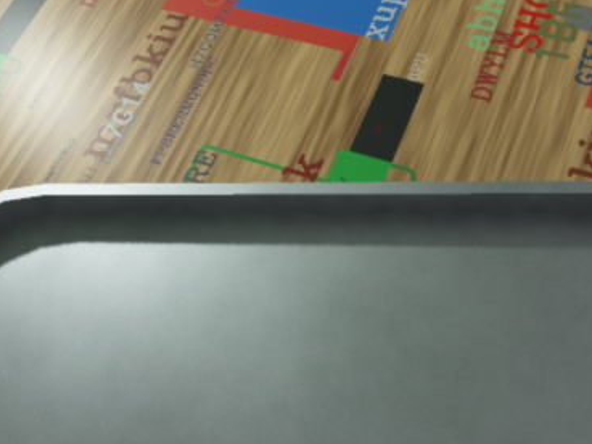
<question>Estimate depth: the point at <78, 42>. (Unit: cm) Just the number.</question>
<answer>29.1</answer>
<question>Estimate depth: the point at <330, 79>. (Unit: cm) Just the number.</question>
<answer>26.3</answer>
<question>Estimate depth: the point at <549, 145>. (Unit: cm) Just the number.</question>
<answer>23.9</answer>
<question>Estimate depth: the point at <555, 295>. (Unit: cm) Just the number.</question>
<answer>21.6</answer>
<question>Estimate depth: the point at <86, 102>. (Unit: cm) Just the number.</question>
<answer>27.7</answer>
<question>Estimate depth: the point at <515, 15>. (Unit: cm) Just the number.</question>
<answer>26.2</answer>
